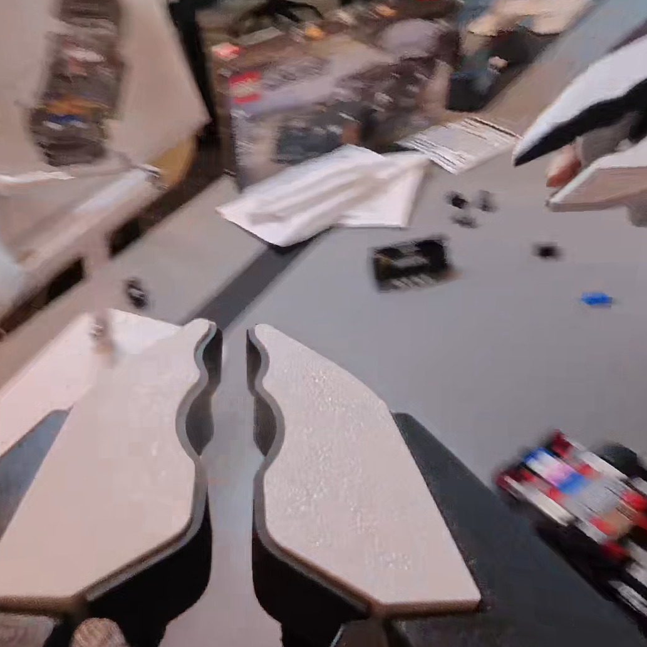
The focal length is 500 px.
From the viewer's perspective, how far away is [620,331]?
0.404m

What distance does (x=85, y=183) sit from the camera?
0.912ft

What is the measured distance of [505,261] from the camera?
47.8 centimetres

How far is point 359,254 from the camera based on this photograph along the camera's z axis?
505 mm

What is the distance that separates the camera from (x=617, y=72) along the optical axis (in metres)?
0.258

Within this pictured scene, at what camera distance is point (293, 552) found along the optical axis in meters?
0.067

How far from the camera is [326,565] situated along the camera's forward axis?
6.6 cm

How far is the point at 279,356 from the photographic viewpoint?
0.110m

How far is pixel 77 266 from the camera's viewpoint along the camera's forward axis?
2.429ft
